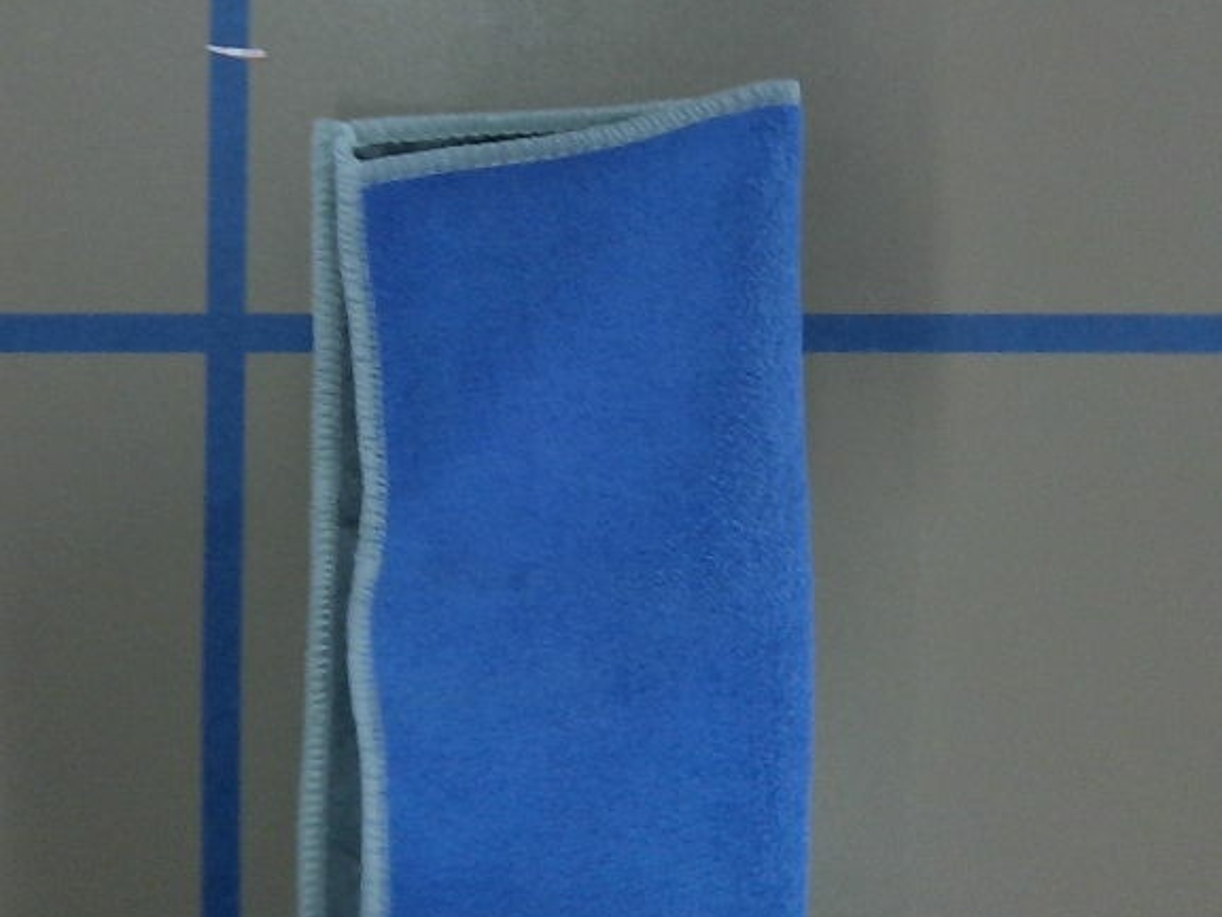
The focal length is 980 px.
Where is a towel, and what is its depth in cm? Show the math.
Position in the image: (559, 714)
Opposite edges: (312, 504), (807, 504)
Size in pixels = 807 − 312 = 495 px
Physical size ≈ 12.3 cm
Depth = focal length × physical size ÷ size in pixels = 980 × 12.3 ÷ 495 = 24.4 cm
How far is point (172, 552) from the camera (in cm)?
25.4
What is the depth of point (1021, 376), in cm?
25.4
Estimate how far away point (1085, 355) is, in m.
0.254
